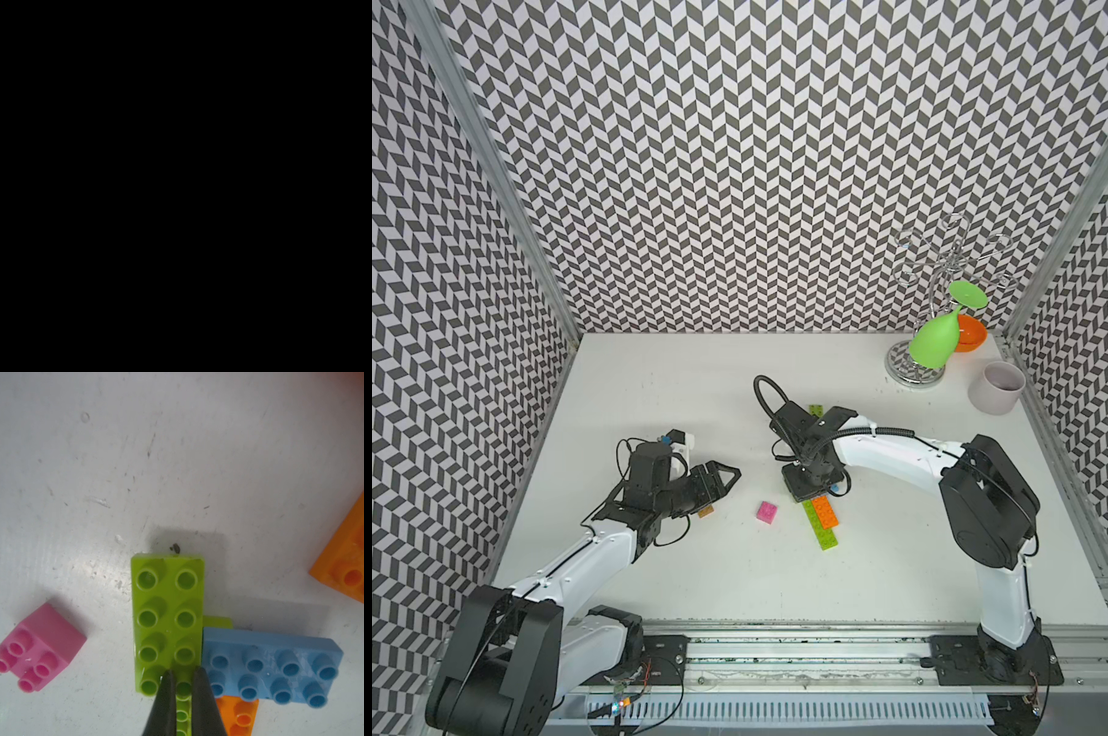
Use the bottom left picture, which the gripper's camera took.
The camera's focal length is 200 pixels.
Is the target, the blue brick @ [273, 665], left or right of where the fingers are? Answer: right
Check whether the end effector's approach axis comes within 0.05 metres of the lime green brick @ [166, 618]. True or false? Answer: true
